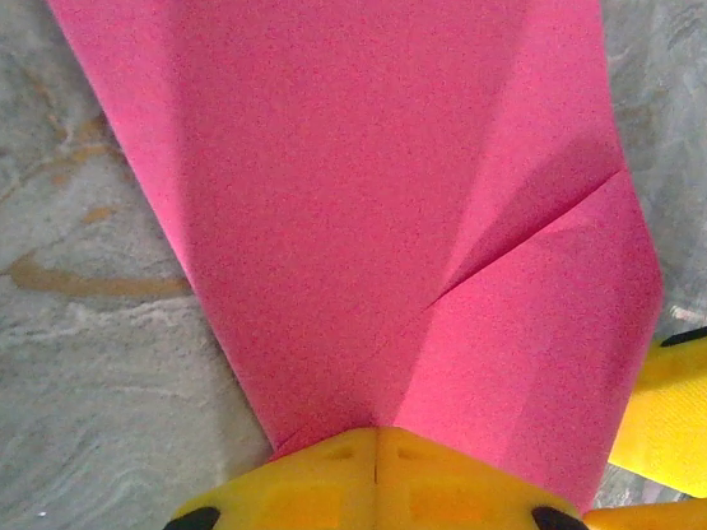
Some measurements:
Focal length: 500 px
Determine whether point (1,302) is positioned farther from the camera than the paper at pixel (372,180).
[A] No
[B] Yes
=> A
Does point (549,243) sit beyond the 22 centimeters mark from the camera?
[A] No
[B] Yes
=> A
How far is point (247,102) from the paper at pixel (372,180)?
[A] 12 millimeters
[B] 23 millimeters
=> B
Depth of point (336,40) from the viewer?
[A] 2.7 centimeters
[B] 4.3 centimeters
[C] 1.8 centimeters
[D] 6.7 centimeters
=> D
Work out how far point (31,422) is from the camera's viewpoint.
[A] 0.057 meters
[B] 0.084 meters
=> A
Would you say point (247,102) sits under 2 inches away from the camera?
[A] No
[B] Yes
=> A
